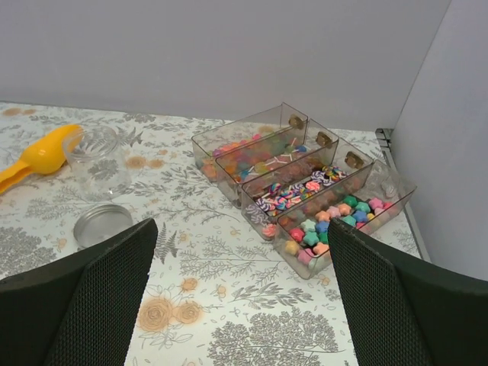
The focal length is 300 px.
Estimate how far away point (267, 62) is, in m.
0.636
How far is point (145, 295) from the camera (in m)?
0.396
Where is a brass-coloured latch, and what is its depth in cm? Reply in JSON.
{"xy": [353, 160], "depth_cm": 55.8}
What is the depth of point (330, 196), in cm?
49.1
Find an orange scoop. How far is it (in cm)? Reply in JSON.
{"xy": [43, 158], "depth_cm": 52.4}
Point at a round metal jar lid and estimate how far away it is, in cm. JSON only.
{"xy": [105, 220], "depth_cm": 48.2}
